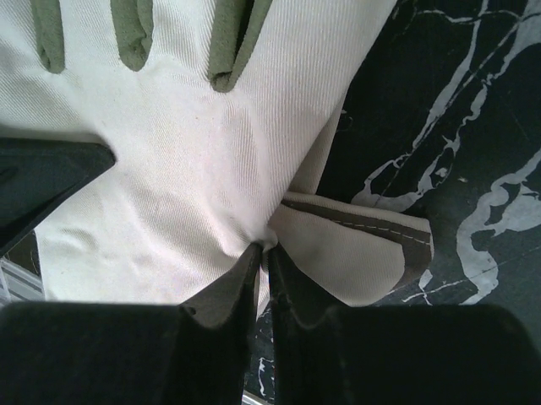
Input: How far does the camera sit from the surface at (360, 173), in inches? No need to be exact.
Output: ~5 in.
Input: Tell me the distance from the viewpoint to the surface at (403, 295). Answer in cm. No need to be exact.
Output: ~15 cm.
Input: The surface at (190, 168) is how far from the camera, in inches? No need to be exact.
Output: ~5 in.
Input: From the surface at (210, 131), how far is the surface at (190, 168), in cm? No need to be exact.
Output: ~2 cm.
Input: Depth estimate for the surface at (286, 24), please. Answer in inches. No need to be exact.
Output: ~4 in.
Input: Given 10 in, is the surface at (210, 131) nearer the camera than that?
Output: Yes.
